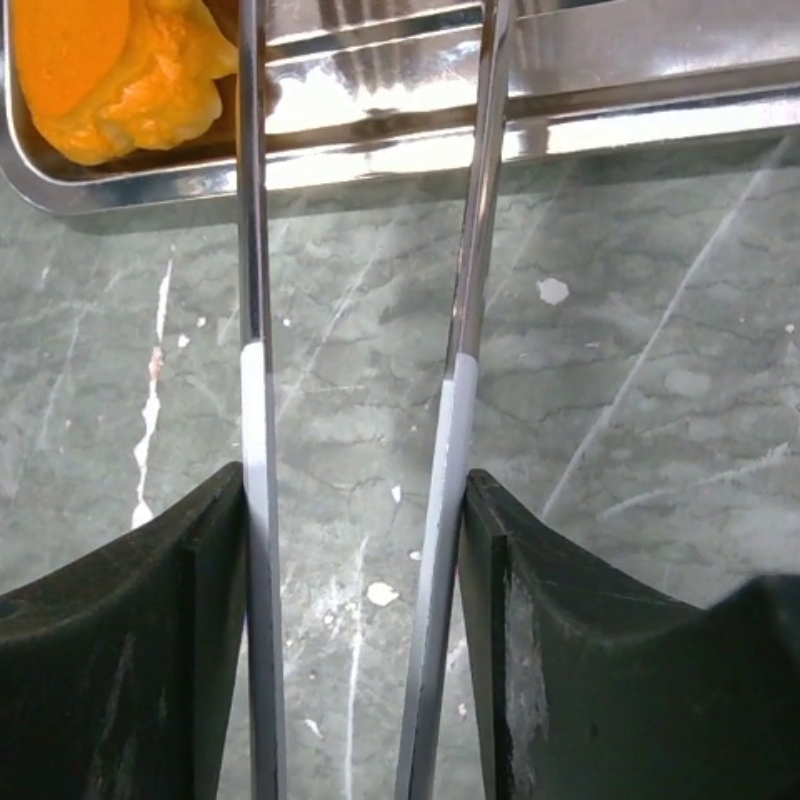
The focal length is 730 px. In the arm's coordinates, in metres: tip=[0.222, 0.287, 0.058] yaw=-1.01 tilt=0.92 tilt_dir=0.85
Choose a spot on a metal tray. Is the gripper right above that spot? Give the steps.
Metal tray: at (635, 70)
Going straight down, the gripper lands at: (431, 465)
Offset right in the image ≈ 0.054 m
Offset up in the image ≈ 0.097 m
Image right, in the arm's axes = (cos(yaw), sin(yaw)) = (cos(-1.01), sin(-1.01)) = (0.532, -0.847)
Image up, in the arm's axes = (-sin(yaw), cos(yaw)) = (0.847, 0.532)
Move = offset right · image right + offset up · image up = 0.054 · (0.532, -0.847) + 0.097 · (0.847, 0.532) = (0.111, 0.006) m
Goal = tip + move = (0.222, 0.287) + (0.111, 0.006) = (0.333, 0.293) m
Distance to move = √(0.111² + 0.006²) = 0.111 m
Lined up (within 0.02 m)? 0.111 ≥ 0.02, so no
